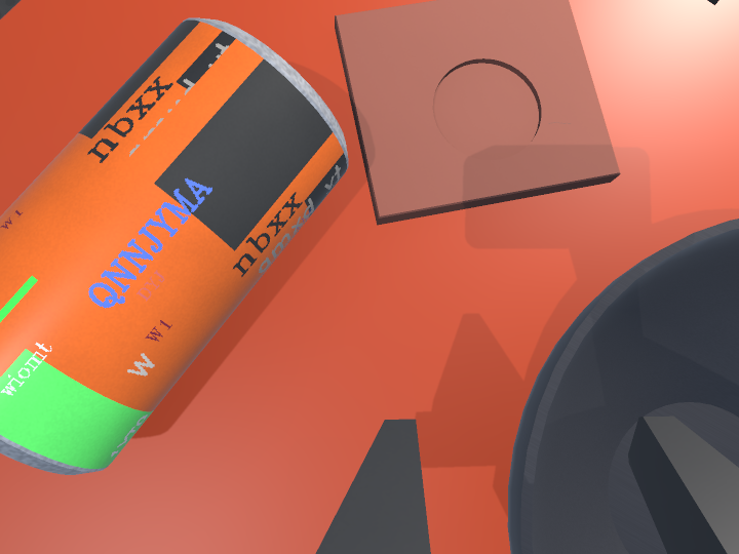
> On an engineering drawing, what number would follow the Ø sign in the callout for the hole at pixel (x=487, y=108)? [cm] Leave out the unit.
4
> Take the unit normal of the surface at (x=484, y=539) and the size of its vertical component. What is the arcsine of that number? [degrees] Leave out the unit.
90
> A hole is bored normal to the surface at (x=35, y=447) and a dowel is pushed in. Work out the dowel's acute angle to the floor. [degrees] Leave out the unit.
46
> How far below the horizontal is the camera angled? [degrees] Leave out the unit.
78
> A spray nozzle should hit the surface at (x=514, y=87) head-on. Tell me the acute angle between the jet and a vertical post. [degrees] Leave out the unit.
0
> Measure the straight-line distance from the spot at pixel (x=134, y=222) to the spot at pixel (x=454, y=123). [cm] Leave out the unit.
12
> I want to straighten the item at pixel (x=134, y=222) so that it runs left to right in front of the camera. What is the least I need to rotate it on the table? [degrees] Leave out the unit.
53
